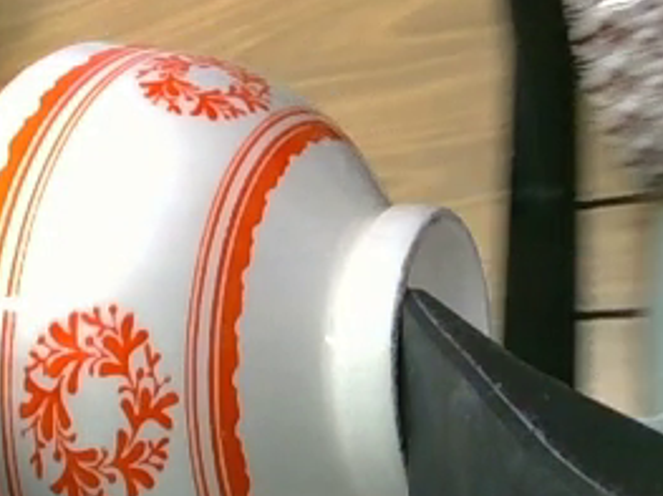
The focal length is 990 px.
Compute the depth of the spot at pixel (x=568, y=449) in camera coordinates.
Answer:
9.0 centimeters
Can you tell if the spot at pixel (x=568, y=361) is closer to the camera than the red-orange floral bowl @ (x=167, y=431)?
Answer:
nope
what is distance of the spot at pixel (x=283, y=187) to the camera
Answer:
14.2 centimeters
I'd like the distance from the camera to the spot at pixel (x=606, y=99).
Answer:
25.9 centimeters
